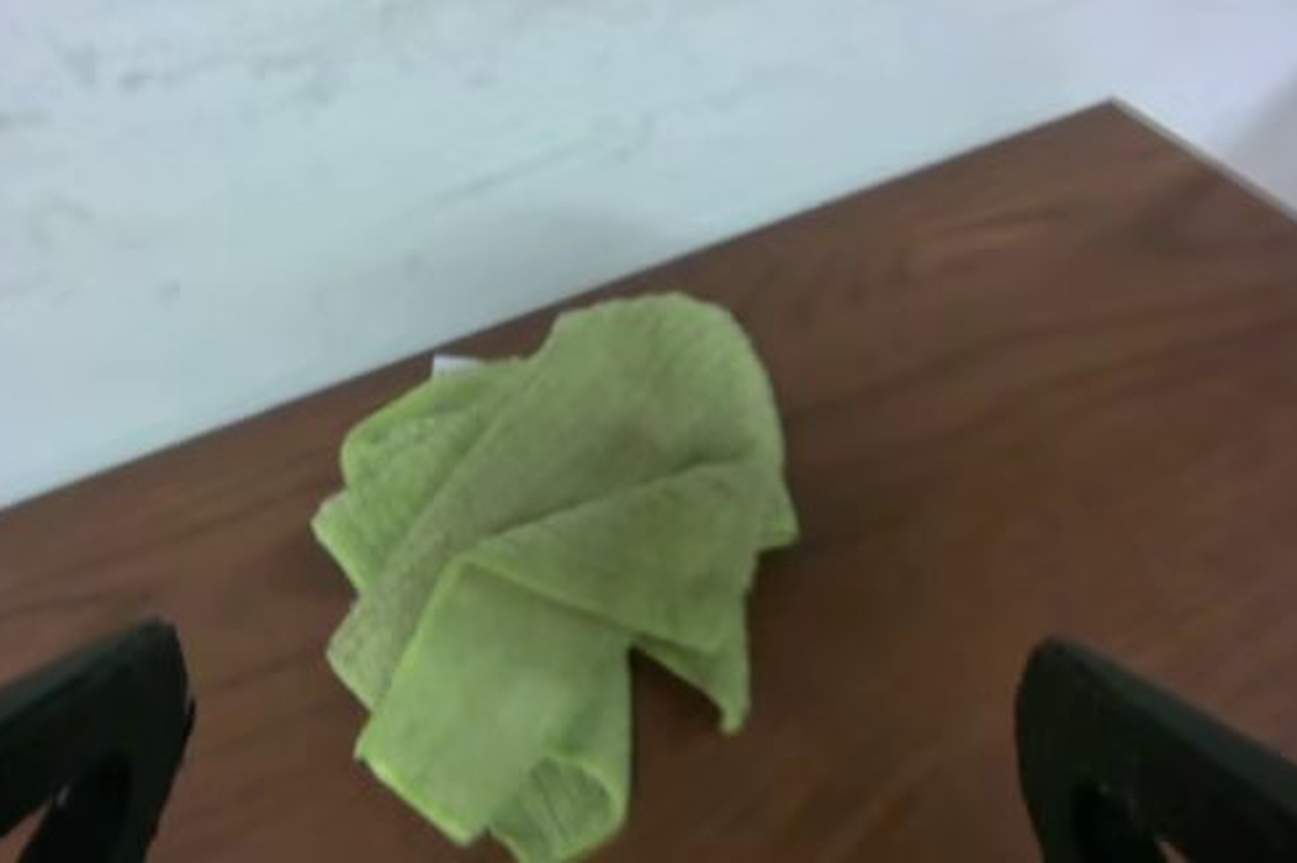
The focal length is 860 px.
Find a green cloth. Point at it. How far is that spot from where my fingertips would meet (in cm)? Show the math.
Where the fingertips would meet: pixel (593, 698), depth ~ 9.5 cm
Green cloth: pixel (559, 509), depth ~ 29.5 cm
Ahead = object depth - fingertip depth = 29.5 - 9.5 = 20.0 cm
Right of the fingertips ~ -1.2 cm
Down from the fingertips ~ 0.9 cm
Straight-line distance = sqrt(ahead**2 + right**2 + down**2) = sqrt(20.0**2 + (-1.2)**2 + 0.9**2) = 20.1 cm
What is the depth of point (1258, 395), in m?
0.322
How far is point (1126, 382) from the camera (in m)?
0.332
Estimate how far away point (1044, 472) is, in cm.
30.9
